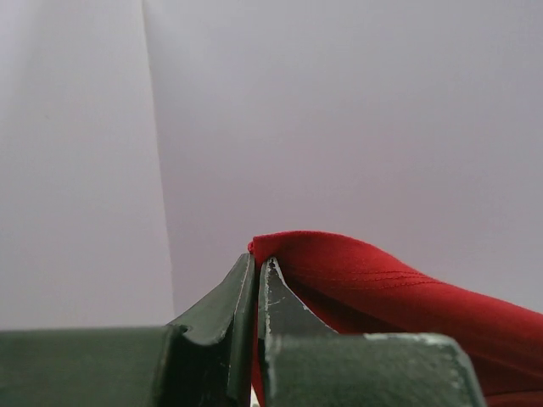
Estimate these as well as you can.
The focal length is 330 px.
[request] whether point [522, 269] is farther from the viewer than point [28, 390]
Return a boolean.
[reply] True
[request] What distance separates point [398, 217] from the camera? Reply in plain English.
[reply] I'd say 69.6 cm.
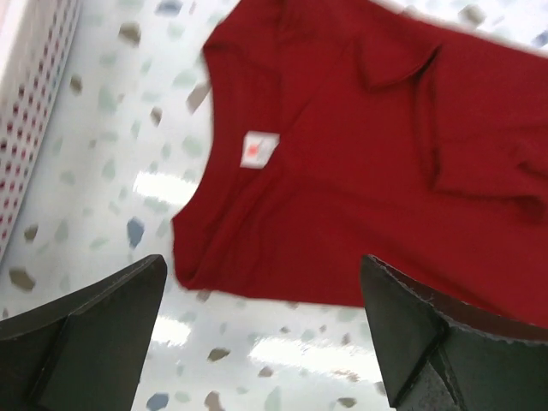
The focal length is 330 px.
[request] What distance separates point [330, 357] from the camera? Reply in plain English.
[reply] I'd say 25.5 cm.
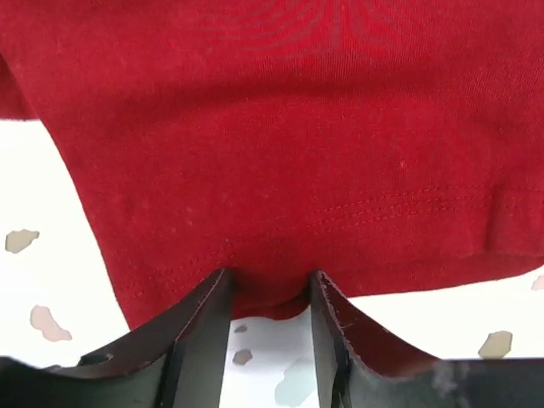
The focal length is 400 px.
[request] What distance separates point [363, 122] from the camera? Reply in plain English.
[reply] I'd say 13.4 cm.
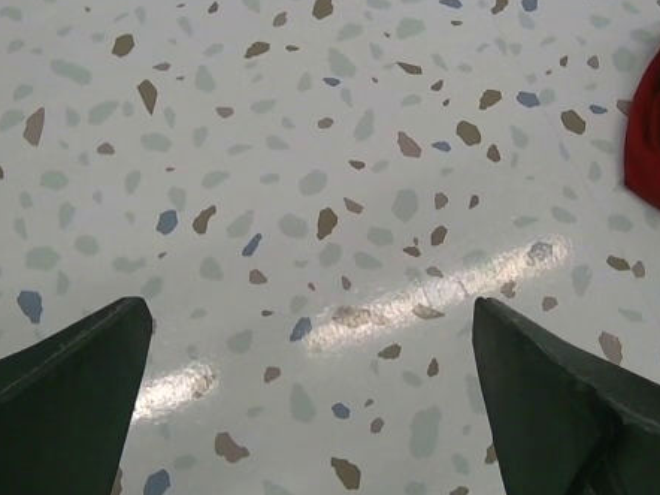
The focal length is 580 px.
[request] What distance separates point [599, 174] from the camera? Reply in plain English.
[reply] I'd say 36.3 cm.
